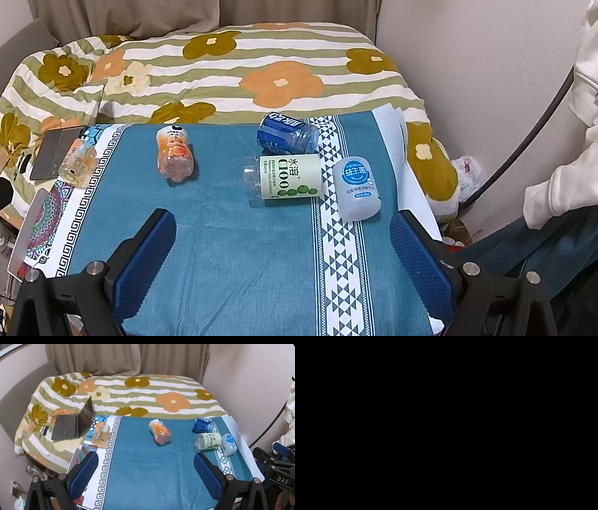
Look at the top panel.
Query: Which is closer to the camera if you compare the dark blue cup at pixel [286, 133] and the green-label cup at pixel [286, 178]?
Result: the green-label cup
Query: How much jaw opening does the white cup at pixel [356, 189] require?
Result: 2.2 inches
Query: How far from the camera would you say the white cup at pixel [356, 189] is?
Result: 12.7 inches
